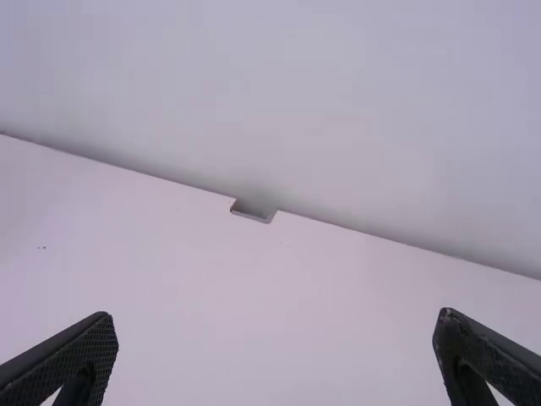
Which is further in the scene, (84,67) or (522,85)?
(84,67)

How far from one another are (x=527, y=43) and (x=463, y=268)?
0.25 meters

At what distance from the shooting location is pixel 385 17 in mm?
304

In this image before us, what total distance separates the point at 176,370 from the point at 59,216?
0.998 feet

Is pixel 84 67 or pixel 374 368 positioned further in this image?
pixel 84 67

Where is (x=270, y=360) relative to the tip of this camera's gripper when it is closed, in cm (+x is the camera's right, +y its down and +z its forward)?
(-0.2, 11.8, 23.3)

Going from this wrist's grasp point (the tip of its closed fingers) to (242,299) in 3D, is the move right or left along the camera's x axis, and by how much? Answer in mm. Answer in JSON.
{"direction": "left", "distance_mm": 34}

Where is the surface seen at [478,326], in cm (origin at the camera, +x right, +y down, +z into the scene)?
(4.9, 2.8, 7.8)

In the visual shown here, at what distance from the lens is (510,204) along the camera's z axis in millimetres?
368

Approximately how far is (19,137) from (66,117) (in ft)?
0.62

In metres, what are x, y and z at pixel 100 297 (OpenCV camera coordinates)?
(-0.199, 0.105, 0.381)

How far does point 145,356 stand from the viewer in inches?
13.07

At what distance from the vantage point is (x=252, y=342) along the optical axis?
0.34 metres

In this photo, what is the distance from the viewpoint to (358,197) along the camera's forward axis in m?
0.44

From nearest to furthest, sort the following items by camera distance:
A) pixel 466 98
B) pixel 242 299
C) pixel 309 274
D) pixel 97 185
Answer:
pixel 466 98 → pixel 242 299 → pixel 309 274 → pixel 97 185

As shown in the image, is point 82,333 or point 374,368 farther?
point 374,368

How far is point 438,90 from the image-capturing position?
32.5 cm

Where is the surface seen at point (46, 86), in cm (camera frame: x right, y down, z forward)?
(-37.3, -19.9, 54.4)

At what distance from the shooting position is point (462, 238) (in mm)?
420

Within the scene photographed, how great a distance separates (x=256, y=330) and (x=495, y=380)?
0.996 feet

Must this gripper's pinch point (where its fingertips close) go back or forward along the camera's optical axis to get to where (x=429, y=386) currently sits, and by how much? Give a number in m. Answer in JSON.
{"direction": "forward", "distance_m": 0.213}

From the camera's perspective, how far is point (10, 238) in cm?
44.8

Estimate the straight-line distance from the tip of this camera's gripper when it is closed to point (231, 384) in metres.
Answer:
0.26

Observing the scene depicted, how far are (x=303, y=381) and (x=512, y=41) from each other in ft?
1.16

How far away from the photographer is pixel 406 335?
345 millimetres

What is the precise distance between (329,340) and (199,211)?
0.834 feet

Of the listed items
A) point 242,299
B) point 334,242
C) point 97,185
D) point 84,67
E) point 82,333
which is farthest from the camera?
point 97,185
